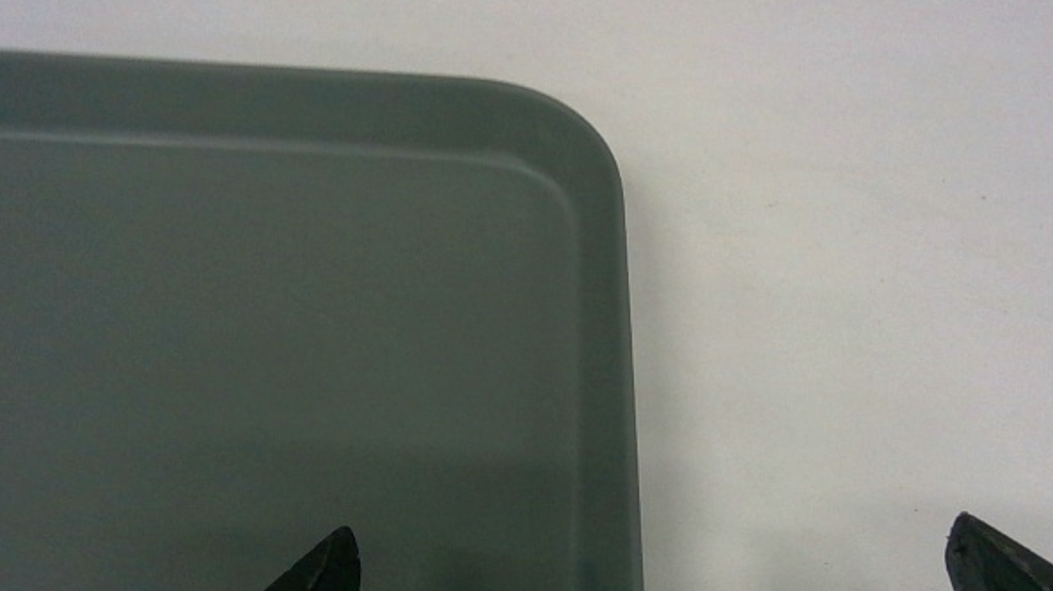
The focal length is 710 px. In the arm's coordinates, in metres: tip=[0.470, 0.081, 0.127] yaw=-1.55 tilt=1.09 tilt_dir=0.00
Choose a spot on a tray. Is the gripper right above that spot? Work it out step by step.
Tray: at (309, 304)
Where the gripper would land: (630, 587)
Error right in the image ≈ -0.068 m
Error up in the image ≈ 0.062 m
Image right, in the arm's axes = (cos(yaw), sin(yaw)) = (cos(-1.55), sin(-1.55)) = (0.021, -1.000)
Image up, in the arm's axes = (-sin(yaw), cos(yaw)) = (1.000, 0.021)
Move = error right × image right + error up × image up = -0.068 × (0.021, -1.000) + 0.062 × (1.000, 0.021) = (0.061, 0.069) m
Goal = tip + move = (0.470, 0.081) + (0.061, 0.069) = (0.531, 0.150) m
Length of the move = √(0.061² + 0.069²) = 0.092 m
Lined up (within 0.02 m)? 0.092 ≥ 0.02, so no
